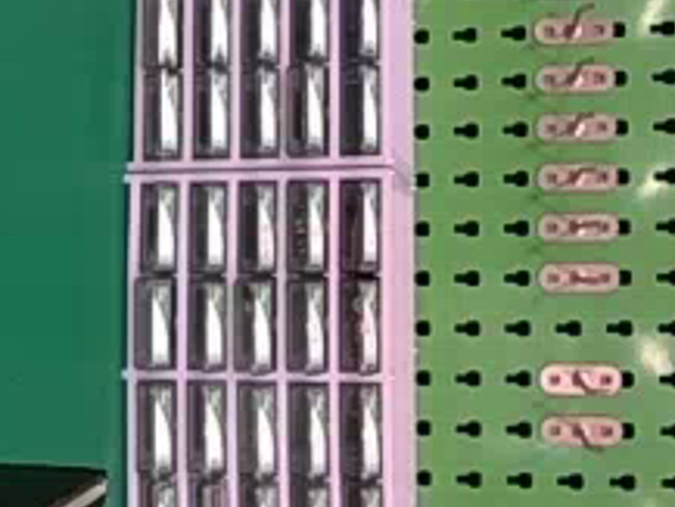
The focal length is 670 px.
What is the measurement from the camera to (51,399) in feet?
1.645

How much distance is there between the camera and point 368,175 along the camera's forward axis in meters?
0.532

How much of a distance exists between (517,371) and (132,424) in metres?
0.351

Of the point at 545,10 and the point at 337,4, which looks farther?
the point at 545,10

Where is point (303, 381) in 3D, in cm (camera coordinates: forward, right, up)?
(54.4, -2.5, -10.0)

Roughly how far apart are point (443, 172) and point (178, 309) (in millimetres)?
287

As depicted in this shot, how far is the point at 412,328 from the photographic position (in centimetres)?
66.6

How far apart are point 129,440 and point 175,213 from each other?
0.188 metres

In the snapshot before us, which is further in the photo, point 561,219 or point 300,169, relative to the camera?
point 561,219

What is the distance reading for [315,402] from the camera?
54.1cm

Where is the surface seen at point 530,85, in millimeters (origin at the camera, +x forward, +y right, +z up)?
(652, 195, 170)

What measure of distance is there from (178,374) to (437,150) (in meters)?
0.323

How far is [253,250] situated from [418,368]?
22.1 centimetres

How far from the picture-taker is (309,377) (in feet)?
1.776

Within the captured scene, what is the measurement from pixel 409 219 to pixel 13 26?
34.8cm

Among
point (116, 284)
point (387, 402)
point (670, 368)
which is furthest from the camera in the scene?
point (670, 368)

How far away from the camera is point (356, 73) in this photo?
54.1 centimetres

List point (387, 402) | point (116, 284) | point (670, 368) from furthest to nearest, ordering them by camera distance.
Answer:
point (670, 368), point (116, 284), point (387, 402)

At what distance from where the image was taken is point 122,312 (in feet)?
1.912

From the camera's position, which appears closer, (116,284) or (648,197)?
(116,284)

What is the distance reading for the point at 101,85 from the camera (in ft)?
1.814

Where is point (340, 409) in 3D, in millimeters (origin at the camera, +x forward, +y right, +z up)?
(540, 4, -122)

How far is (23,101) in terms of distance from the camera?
1.535ft
